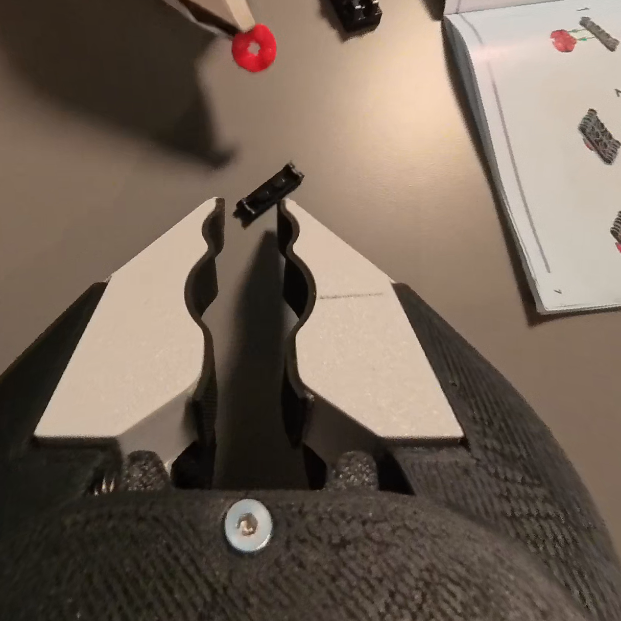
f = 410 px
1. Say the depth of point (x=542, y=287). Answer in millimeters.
159 millimeters
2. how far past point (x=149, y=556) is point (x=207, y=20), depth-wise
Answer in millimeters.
77 millimeters
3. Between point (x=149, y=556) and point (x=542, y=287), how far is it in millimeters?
152 millimeters
